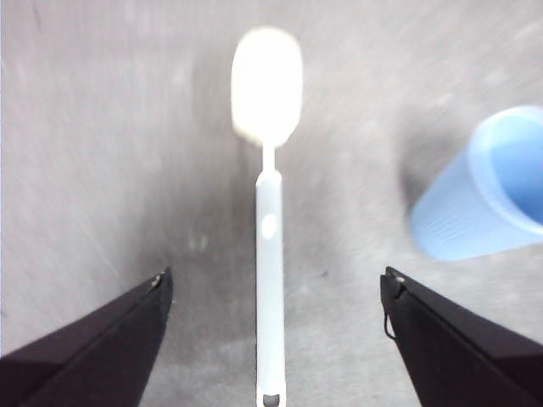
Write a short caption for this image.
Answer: White-headed utensil beside a blue cup
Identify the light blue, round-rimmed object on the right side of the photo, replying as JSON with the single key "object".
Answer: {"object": "cup"}
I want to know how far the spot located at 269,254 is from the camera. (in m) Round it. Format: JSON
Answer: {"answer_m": 0.29}
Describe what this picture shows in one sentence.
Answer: A long utensil with a white head and a pale grey handle lies on a grey surface between two dark gripper fingers, with a light blue cup to its right.
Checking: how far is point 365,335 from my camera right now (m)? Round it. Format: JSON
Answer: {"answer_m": 0.28}
